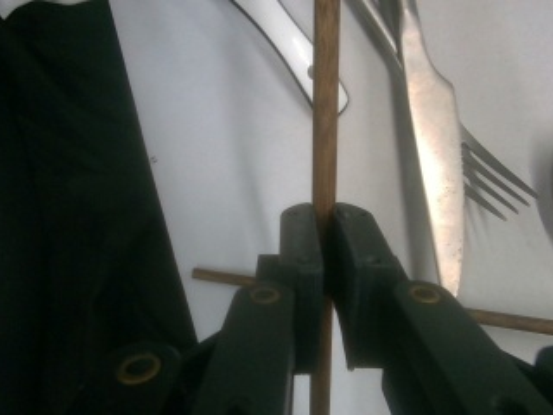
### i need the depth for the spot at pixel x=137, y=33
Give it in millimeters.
Approximately 169 mm.

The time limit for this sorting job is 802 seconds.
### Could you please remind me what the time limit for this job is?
The time limit for this job is 802 seconds.

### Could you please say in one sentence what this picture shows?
A dark gripper holds a brown wooden stick, which looks like a chopstick, above a pale surface with some cutlery on it.

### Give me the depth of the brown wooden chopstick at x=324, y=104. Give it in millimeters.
Approximately 83 mm.

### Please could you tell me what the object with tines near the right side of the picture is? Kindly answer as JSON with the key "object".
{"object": "fork"}

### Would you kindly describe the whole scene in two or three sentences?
A dark two-fingered gripper reaches in from the bottom of the view and grips a thin brown wooden stick, with another such stick lying crosswise beneath it. A metal knife and fork lie on the pale surface to the right, and part of a white object with a dark edge is visible at the top. Dark material covers much of the left side.

